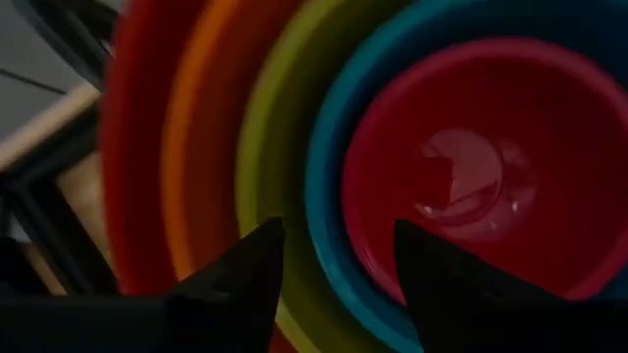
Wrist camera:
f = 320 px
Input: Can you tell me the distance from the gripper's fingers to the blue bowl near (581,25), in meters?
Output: 0.11 meters
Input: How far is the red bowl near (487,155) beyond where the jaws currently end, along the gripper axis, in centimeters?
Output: 4 centimeters
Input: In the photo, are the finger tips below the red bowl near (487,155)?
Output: Yes
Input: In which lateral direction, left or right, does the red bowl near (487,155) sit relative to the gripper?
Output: Right
